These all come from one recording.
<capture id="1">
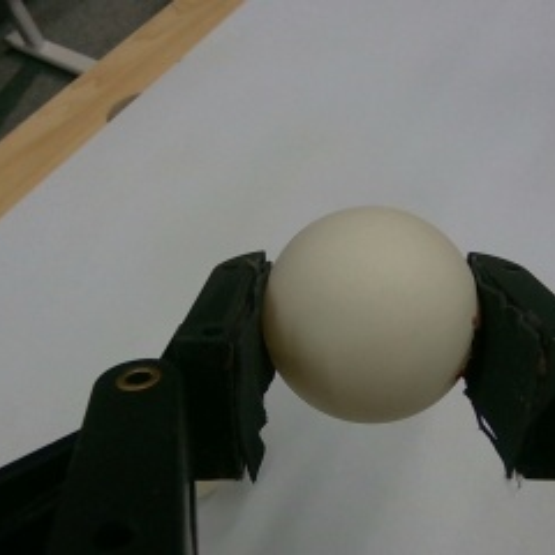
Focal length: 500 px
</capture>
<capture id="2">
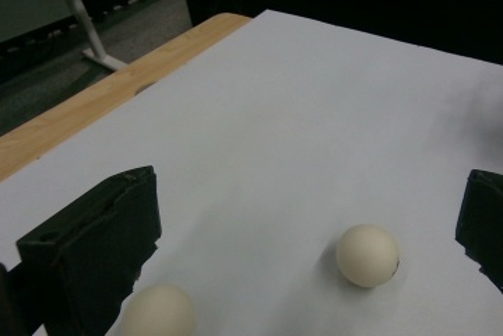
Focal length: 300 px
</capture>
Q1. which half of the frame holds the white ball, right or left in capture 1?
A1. Right.

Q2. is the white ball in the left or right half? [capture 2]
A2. Right.

